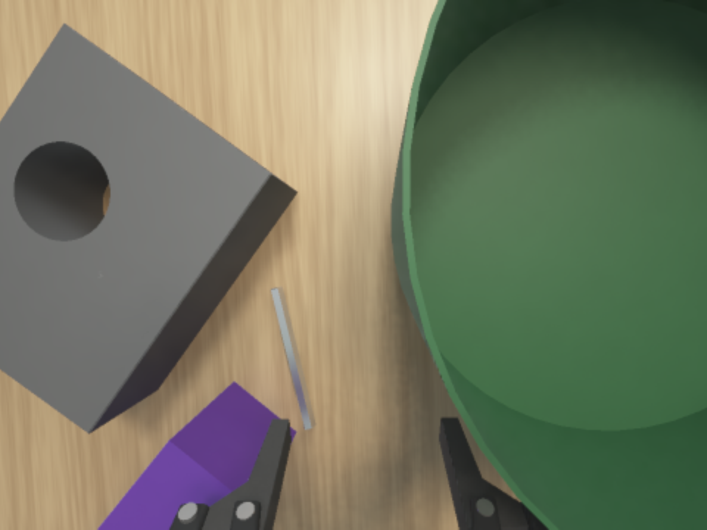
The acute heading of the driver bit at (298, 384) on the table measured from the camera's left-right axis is 77°.
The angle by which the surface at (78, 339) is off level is 0°.
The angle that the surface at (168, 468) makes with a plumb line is 90°.
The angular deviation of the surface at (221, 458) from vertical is 0°.
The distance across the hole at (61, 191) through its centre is 3.4 cm.
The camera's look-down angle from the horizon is 85°.
